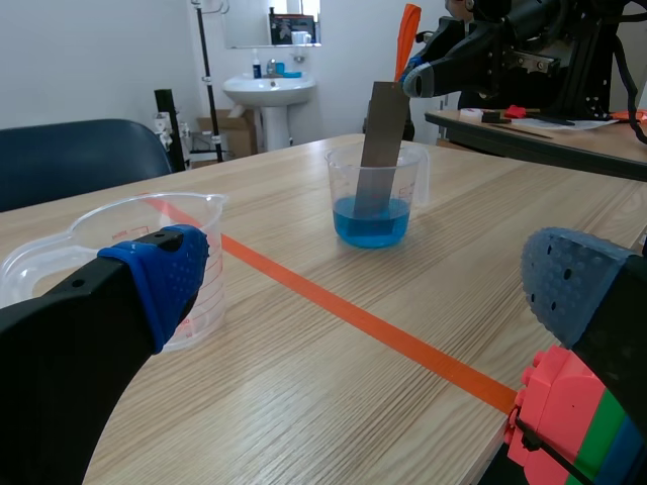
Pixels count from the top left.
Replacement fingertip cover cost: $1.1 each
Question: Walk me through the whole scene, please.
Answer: Two clear plastic measuring cups sit on a light wood table, one empty and one holding blue liquid with a flat grey strip standing in it. Black gripper fingers with blue tips frame the near view, and another robot arm reaches in from the upper right. A white pedestal sink and a mirror are against the wall behind.

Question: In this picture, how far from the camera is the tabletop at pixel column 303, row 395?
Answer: 23.2 centimeters

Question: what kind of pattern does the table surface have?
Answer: Light wood grain

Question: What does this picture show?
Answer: A robot workspace with clear measuring cups on a wooden table, seen from between gripper fingers, with another robot arm and a sink in the background.

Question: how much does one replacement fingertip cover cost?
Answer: A replacement fingertip cover costs $1.1.

